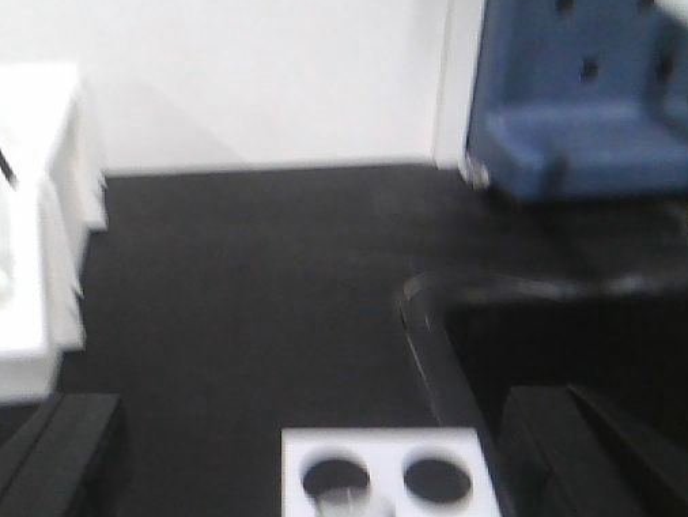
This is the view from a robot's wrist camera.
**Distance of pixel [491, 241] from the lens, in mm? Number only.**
521

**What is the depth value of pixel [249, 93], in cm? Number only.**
57.7

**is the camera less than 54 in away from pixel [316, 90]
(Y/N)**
Y

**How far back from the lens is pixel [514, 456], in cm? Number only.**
10.6

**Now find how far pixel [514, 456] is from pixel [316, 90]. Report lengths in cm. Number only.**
51.2

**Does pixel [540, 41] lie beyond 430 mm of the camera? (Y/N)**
Y

